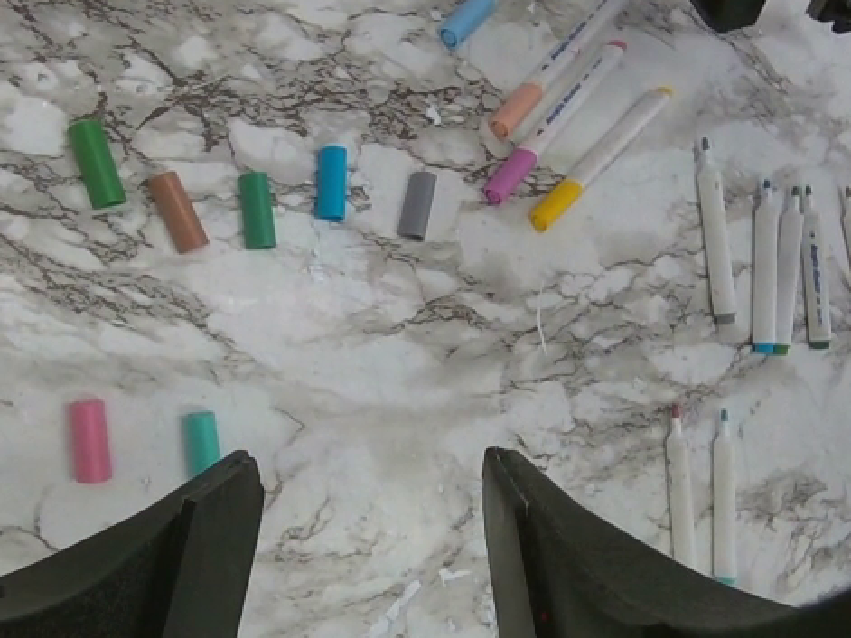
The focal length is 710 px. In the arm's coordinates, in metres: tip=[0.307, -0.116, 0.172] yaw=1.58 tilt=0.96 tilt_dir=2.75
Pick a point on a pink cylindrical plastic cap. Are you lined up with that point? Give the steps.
Pink cylindrical plastic cap: at (85, 412)
Going straight down, the gripper lands at: (195, 417)
Gap right in the image ≈ -0.040 m
Gap up in the image ≈ 0.003 m
Image right, in the arm's axes = (cos(yaw), sin(yaw)) = (cos(1.58), sin(1.58)) = (-0.009, 1.000)
Image up, in the arm's axes = (-sin(yaw), cos(yaw)) = (-1.000, -0.009)
Move = gap right · image right + gap up · image up = -0.040 · (-0.009, 1.000) + 0.003 · (-1.000, -0.009) = (-0.003, -0.040) m
Target = tip + move = (0.307, -0.116) + (-0.003, -0.040) = (0.304, -0.156) m
Length of the move = √((-0.003)² + (-0.040)²) = 0.040 m
Lined up (within 0.02 m)? 0.040 ≥ 0.02, so no
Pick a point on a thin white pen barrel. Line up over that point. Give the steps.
Thin white pen barrel: at (611, 145)
Going straight down, the gripper lands at: (195, 417)
Gap right in the image ≈ 0.220 m
Gap up in the image ≈ 0.138 m
Image right, in the arm's axes = (cos(yaw), sin(yaw)) = (cos(1.58), sin(1.58)) = (-0.009, 1.000)
Image up, in the arm's axes = (-sin(yaw), cos(yaw)) = (-1.000, -0.009)
Move = gap right · image right + gap up · image up = 0.220 · (-0.009, 1.000) + 0.138 · (-1.000, -0.009) = (-0.140, 0.219) m
Target = tip + move = (0.307, -0.116) + (-0.140, 0.219) = (0.167, 0.103) m
Length of the move = √((-0.140)² + 0.219²) = 0.260 m
Already lined up (within 0.02 m)? 0.260 ≥ 0.02, so no
